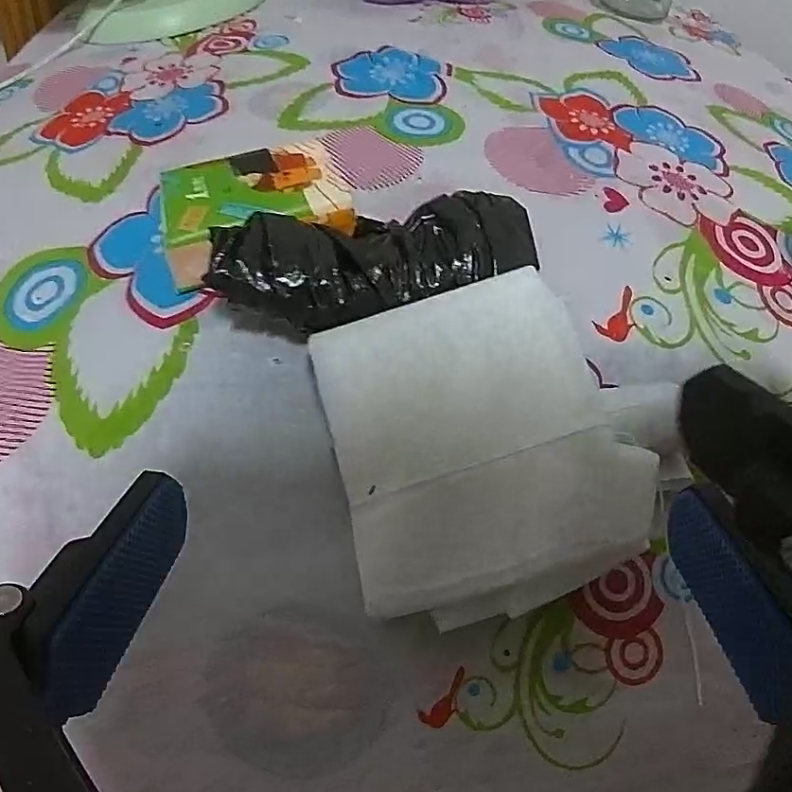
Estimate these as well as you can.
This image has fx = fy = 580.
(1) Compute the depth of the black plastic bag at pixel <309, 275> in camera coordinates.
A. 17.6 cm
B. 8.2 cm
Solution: A
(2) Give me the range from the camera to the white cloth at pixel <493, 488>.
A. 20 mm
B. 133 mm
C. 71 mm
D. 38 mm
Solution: B
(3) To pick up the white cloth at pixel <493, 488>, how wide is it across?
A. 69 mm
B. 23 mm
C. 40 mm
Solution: A
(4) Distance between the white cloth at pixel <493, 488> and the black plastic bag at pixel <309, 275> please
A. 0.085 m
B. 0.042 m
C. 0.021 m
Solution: A
